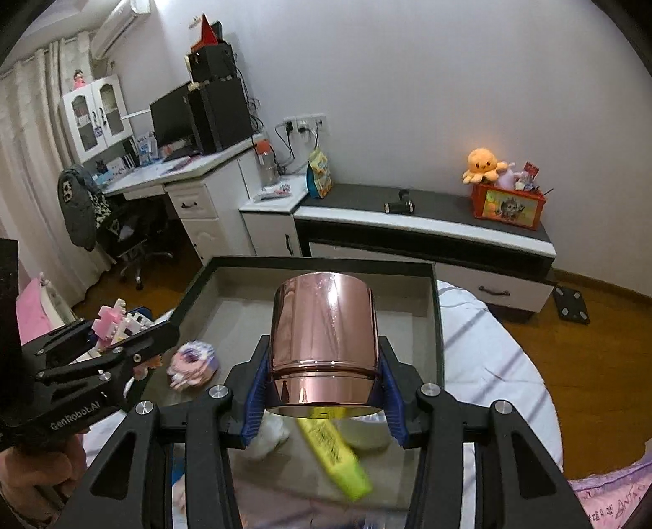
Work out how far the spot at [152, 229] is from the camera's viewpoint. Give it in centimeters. About 156.2 centimeters from the camera.
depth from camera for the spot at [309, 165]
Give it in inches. Its depth is about 45.0 inches.
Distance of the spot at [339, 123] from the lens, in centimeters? It's about 115.2 centimeters away.
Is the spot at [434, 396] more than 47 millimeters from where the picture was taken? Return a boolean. true
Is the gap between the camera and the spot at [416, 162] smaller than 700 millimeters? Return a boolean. false
